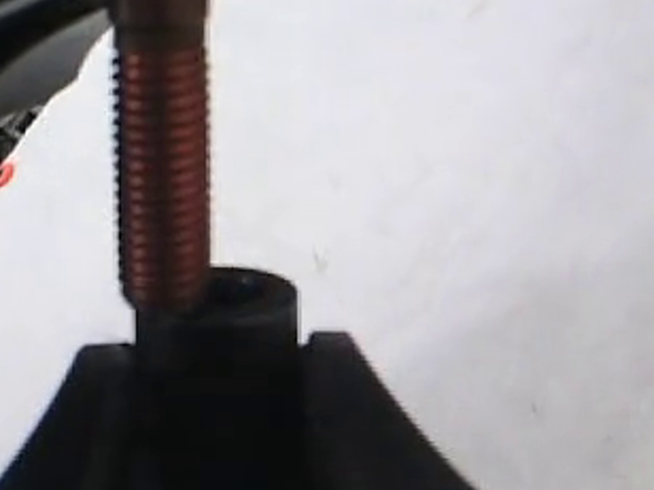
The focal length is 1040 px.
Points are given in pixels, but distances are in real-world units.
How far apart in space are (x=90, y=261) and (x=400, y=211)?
192 mm

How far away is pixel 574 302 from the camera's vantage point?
1.228 feet

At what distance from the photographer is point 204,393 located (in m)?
0.105

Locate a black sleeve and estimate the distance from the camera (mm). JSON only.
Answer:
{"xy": [215, 486], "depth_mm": 108}

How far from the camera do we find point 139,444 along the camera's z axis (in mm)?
109

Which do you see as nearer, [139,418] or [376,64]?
[139,418]

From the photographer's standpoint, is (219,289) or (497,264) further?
(497,264)

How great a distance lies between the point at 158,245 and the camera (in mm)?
100

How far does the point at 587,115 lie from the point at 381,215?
9.3 cm

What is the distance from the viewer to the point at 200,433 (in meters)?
0.106

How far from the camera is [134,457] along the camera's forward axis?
0.360 feet

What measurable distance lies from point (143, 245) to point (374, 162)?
0.375 meters

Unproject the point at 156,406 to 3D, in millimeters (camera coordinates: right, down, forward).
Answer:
(-17, 16, 107)

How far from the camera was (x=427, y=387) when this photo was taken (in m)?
0.388

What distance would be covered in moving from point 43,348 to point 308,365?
1.470 feet

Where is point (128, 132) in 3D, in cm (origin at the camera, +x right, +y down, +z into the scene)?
(-1.8, -1.0, 9.5)

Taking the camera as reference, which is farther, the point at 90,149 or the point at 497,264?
the point at 90,149

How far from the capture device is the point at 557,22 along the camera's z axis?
1.504 ft
